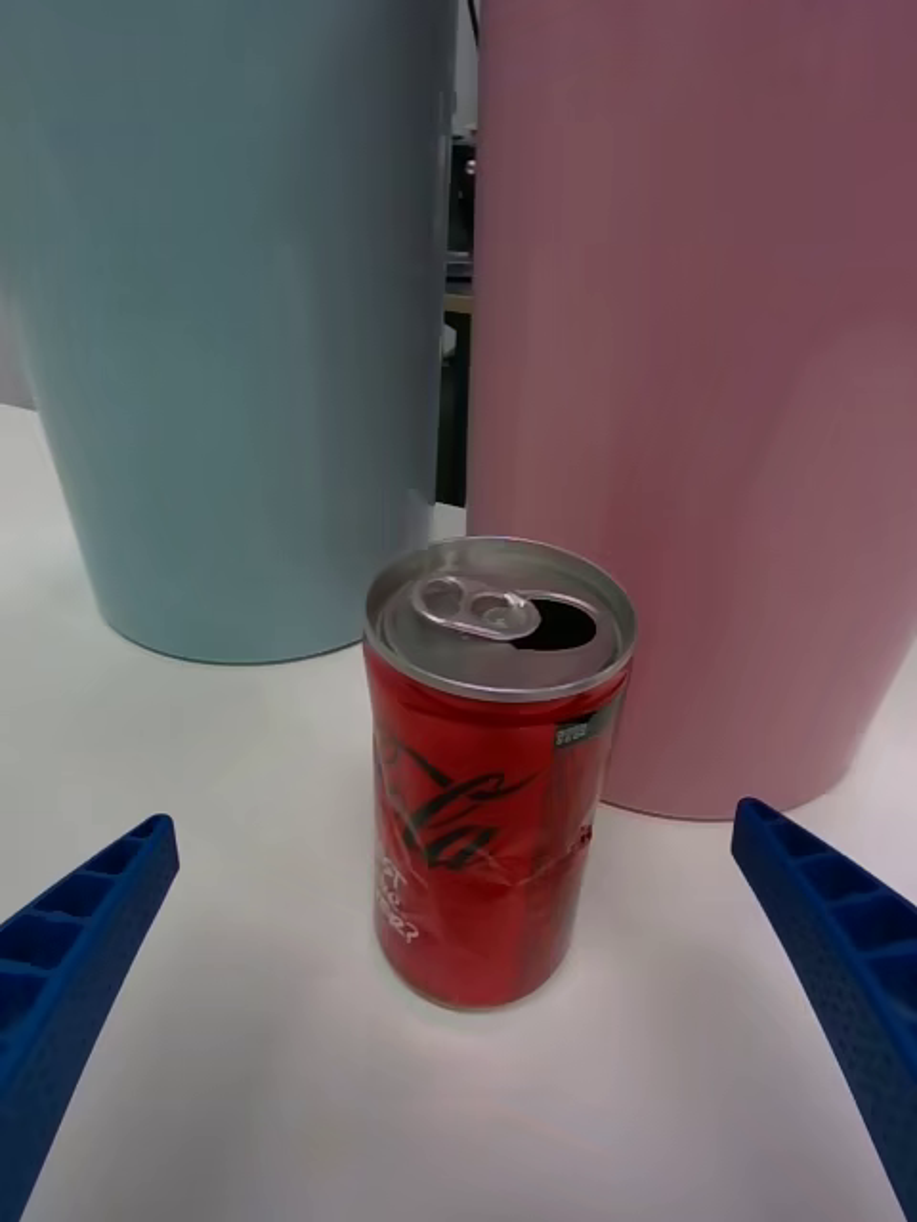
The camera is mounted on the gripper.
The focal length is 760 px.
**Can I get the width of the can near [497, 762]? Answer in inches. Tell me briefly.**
The can near [497, 762] is roughly 1.8 in across.

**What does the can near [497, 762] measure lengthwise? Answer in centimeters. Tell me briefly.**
The true length of the can near [497, 762], not its pixel size, is 10.9 cm.

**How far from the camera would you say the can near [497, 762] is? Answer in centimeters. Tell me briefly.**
The camera is separated from the can near [497, 762] by 13.1 cm.

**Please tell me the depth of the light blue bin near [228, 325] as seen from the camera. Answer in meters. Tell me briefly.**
In this image, the depth of the light blue bin near [228, 325] is roughly 0.214 m.

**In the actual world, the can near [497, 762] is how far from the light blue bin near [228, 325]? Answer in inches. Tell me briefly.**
Going straight from the can near [497, 762] to the light blue bin near [228, 325] covers 6.1 in.

